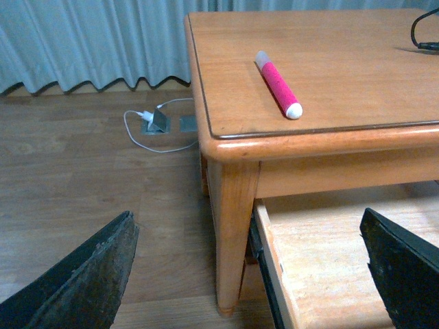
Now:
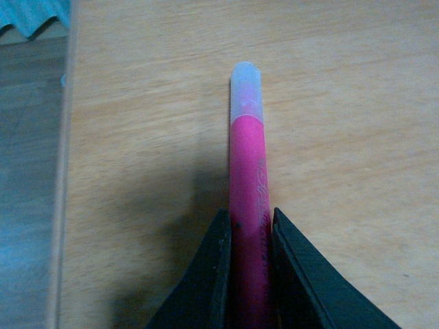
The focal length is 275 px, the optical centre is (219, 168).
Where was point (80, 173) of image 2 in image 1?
[204, 77]
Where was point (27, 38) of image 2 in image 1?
[99, 89]
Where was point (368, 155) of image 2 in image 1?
[323, 81]
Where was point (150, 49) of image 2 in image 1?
[228, 50]
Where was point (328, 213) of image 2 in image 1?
[304, 91]
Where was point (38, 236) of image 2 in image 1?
[87, 223]
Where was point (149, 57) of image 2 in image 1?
[228, 52]
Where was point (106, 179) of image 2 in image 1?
[215, 79]
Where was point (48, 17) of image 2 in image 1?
[117, 77]
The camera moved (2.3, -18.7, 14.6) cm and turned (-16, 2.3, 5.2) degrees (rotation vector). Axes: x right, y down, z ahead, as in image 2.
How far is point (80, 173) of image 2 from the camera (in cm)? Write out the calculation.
Match in image 1: (204, 77)
Lens distortion: small
Corrected for the turn = (204, 77) rotated by (16, -2.3, -5.2) degrees = (176, -17)
Disparity in y = -17 - 173 = -190 px
Pixels from centre = -17 - 168 = -185 px
Depth = (focal length · move down - pixels from centre · move ahead) / disparity = (275 · (-18.7) - (-185) · 14.6) / (-190) = (-5142.5 - (-2701)) / (-190) = -2441.5 / (-190) = 12.8 cm
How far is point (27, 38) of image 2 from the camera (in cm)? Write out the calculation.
Match in image 1: (99, 89)
Lens distortion: small
Corrected for the turn = (99, 89) rotated by (16, -2.3, -5.2) degrees = (57, 8)
Disparity in x = 57 - 27 = 30 px
Pixels from centre = 57 - 219 = -162 px
Depth = (focal length · move right - pixels from centre · move ahead) / disparity = (275 · 2.3 - (-162) · 14.6) / 30 = (632.5 - (-2365.2)) / 30 = 2997.7 / 30 = 99.9 cm
